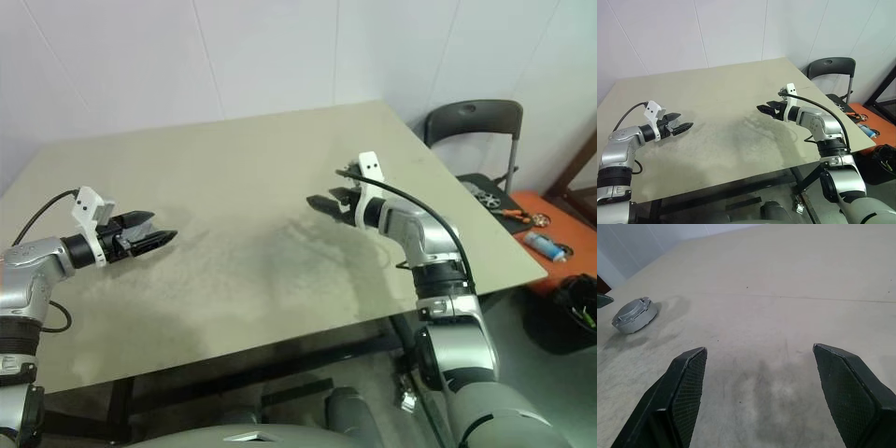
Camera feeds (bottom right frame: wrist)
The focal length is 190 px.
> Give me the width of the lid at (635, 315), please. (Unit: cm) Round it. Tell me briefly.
About 8cm, judging by the image.
